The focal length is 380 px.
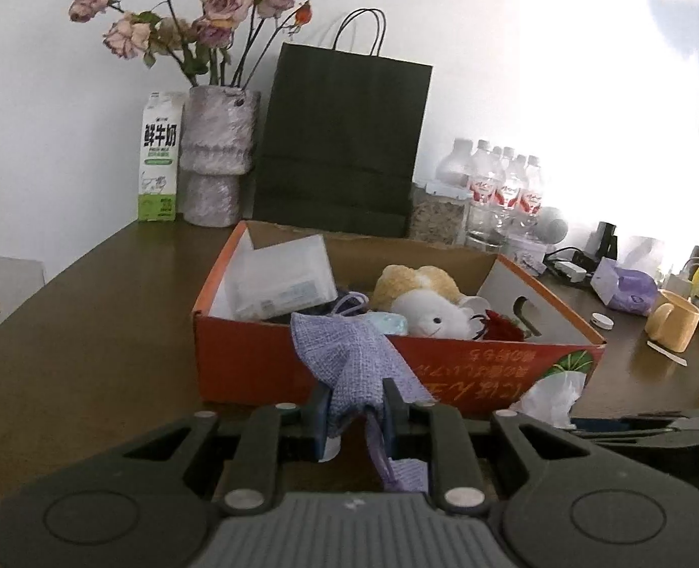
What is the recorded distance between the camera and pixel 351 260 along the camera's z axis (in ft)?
1.49

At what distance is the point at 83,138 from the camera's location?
616 millimetres

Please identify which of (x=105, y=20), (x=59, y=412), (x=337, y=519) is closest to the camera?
(x=337, y=519)

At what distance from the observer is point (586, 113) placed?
679 millimetres

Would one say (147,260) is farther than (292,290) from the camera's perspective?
Yes

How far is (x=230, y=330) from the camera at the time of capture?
21.7 centimetres

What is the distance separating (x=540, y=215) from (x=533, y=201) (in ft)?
0.14

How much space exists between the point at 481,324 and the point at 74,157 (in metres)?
0.85

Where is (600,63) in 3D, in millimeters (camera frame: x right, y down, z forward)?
(588, -530, 627)

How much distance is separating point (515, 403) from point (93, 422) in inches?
12.42

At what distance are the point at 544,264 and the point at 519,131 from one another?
0.29 meters

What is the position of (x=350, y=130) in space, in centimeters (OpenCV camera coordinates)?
(0.0, -24.8, 57.5)

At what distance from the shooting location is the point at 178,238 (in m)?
0.55

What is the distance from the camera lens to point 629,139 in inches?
27.75

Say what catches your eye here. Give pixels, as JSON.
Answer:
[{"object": "white wall", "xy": [32, 110]}]

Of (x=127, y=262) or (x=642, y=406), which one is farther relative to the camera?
(x=127, y=262)

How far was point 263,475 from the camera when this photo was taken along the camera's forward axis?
64mm

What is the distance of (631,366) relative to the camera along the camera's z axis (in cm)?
39.1
